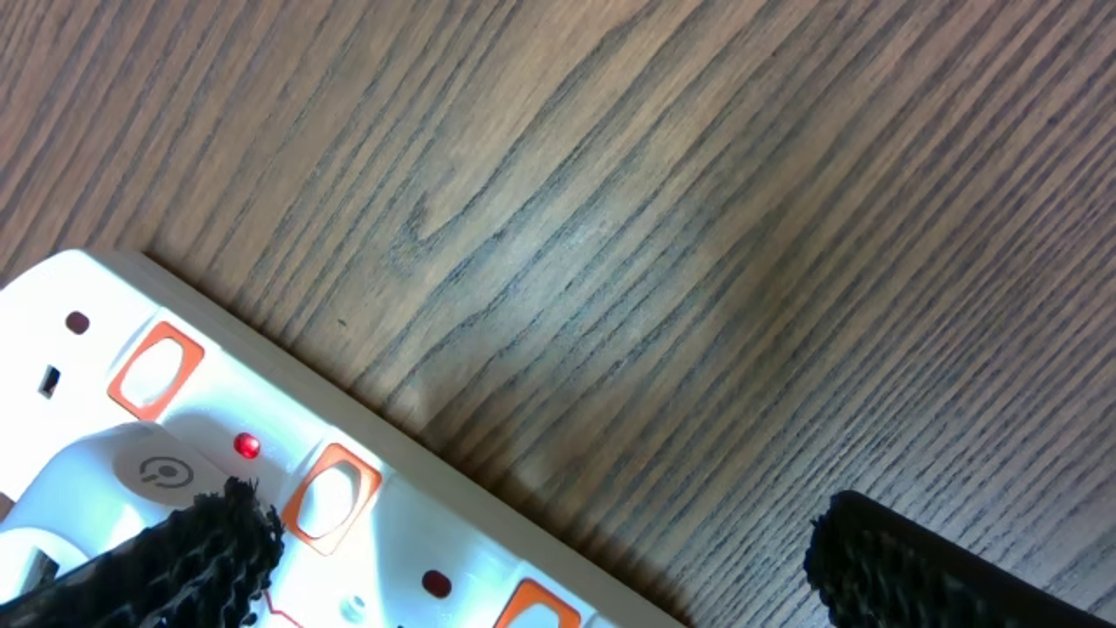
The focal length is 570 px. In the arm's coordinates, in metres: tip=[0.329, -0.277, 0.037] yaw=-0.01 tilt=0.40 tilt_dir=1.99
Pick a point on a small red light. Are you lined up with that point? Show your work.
Small red light: pixel (246, 443)
Going straight down, the gripper lands at: (585, 440)
Offset right in the image ≈ -0.076 m
Offset up in the image ≈ 0.002 m
Image right, in the arm's axes = (cos(yaw), sin(yaw)) = (cos(-0.01), sin(-0.01)) = (1.000, -0.010)
Image up, in the arm's axes = (-sin(yaw), cos(yaw)) = (0.010, 1.000)
Move = offset right × image right + offset up × image up = -0.076 × (1.000, -0.010) + 0.002 × (0.010, 1.000) = (-0.076, 0.003) m
Goal = tip + move = (0.329, -0.277) + (-0.076, 0.003) = (0.253, -0.274) m
Length of the move = √((-0.076)² + 0.003²) = 0.076 m
Lined up (within 0.02 m)? 0.076 ≥ 0.02, so no
